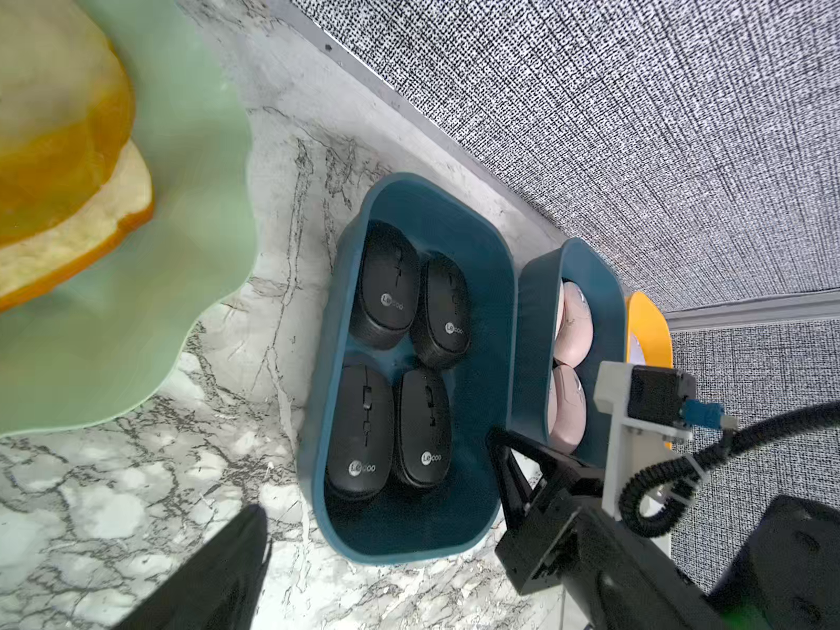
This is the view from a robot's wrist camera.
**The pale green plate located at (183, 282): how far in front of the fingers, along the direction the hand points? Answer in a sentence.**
Depth-wise, along the approach, the pale green plate located at (183, 282) lies in front of the fingers by 106 millimeters.

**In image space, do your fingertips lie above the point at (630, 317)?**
No.

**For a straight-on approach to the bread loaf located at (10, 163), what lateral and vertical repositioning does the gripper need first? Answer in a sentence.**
For a straight-on approach to the bread loaf located at (10, 163), shift the end effector 139 millimeters left and 79 millimeters up.

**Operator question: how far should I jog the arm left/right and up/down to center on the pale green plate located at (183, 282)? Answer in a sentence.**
The alignment correction needed for the pale green plate located at (183, 282) in the gripper frame is 118 millimeters left and 23 millimeters up.

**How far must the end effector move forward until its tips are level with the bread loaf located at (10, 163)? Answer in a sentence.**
Projected onto the approach axis, the distance from the fingertips to the bread loaf located at (10, 163) comes to 69 millimeters.

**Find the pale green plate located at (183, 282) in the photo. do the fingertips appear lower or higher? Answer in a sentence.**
The fingertips are lower in the photo.

